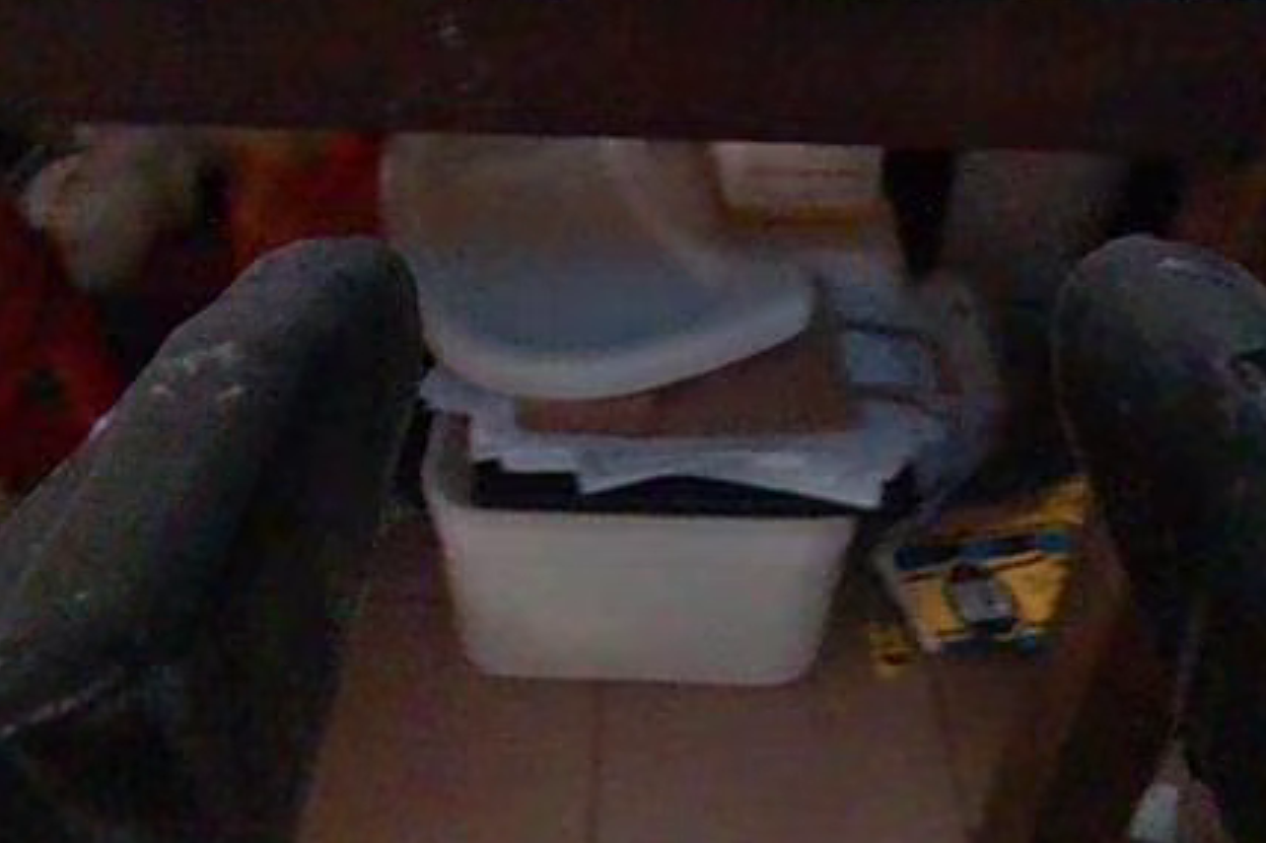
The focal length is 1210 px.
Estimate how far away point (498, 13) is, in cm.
40.9
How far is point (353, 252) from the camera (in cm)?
9.2
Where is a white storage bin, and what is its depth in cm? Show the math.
Position in the image: (560, 593)
Edge pixels: (439, 537), (821, 633)
Size in pixels = sqrt((821 - 439)**2 + (633 - 537)**2) = 394 px
Physical size ~ 30.1 cm
Distance from the camera = focal length * physical size / size in pixels = 1210 * 30.1 / 394 = 92.4 cm
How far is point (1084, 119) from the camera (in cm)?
43.8
